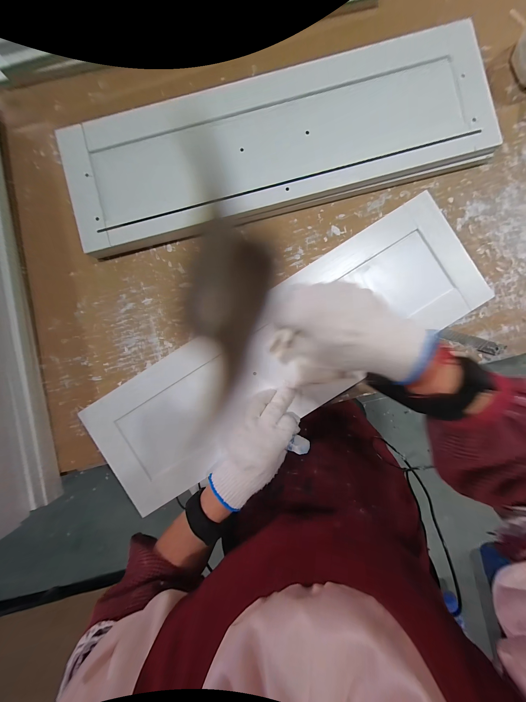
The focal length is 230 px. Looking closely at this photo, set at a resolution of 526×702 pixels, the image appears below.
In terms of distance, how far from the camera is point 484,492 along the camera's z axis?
0.188m

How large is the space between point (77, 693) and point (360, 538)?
23.9 centimetres

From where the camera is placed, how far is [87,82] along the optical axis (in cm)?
34.2

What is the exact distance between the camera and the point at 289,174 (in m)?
0.321

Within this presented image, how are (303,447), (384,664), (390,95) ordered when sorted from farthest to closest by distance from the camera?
(390,95)
(303,447)
(384,664)

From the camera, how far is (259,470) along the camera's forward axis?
0.268m

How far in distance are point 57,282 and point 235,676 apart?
1.480 feet

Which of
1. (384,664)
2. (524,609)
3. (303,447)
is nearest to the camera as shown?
(384,664)

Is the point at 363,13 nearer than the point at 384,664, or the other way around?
the point at 384,664

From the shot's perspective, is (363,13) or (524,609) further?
(363,13)

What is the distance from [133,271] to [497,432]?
43.9 cm

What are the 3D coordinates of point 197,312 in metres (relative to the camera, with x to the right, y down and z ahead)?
(-0.098, -0.057, 0.338)

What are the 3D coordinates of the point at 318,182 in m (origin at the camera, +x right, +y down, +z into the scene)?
(0.079, -0.239, 0.319)

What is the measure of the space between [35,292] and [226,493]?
393 mm

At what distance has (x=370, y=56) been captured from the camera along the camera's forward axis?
311 mm

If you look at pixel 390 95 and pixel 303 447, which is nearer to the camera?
pixel 303 447

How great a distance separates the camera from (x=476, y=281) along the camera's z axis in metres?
0.314

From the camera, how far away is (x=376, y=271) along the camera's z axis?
321 millimetres

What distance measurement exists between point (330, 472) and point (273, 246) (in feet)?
1.108

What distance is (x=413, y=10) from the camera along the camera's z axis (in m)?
0.334

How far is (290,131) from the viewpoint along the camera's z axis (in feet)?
1.034

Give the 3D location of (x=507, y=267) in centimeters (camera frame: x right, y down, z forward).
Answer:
(35.4, -12.0, 32.6)

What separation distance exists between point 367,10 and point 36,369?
71.0 centimetres
